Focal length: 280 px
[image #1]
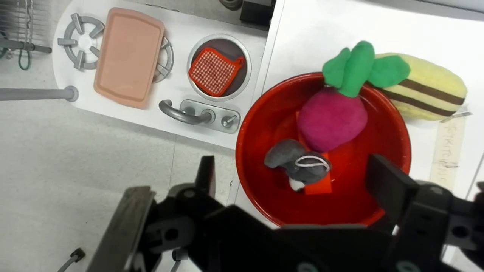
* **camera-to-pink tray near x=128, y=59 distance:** 70.6 centimetres
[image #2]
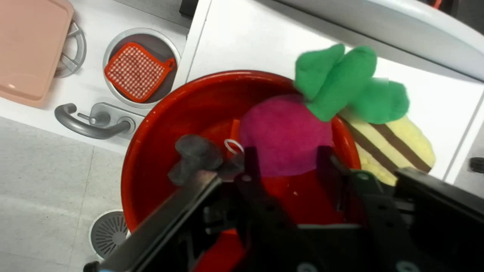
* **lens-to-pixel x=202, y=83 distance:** 16.5 centimetres
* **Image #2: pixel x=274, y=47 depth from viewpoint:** 22.4 centimetres
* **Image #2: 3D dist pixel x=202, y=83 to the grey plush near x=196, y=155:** 4.9 centimetres
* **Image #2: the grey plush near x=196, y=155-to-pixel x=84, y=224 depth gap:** 96.8 centimetres
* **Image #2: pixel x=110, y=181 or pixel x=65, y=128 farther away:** pixel x=110, y=181
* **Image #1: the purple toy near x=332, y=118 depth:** 24.5 centimetres
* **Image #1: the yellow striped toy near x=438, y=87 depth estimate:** 24.8 centimetres
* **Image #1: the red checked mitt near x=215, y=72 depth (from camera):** 72.5 centimetres
